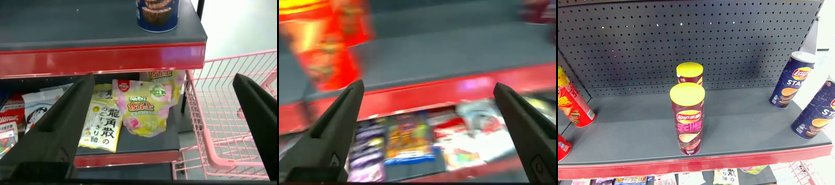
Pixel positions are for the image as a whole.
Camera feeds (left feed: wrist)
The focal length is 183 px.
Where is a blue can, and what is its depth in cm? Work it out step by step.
Pixel: (158, 5)
Endpoints: (137, 9), (178, 9)
Size in the image = 178 - 137 = 41 px
Actual size: about 5.7 cm
Depth = focal length * actual size / size in the image = 183 * 5.7 / 41 = 25.4 cm
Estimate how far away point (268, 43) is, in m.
1.85
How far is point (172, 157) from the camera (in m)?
0.58
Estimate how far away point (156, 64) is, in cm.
26.5
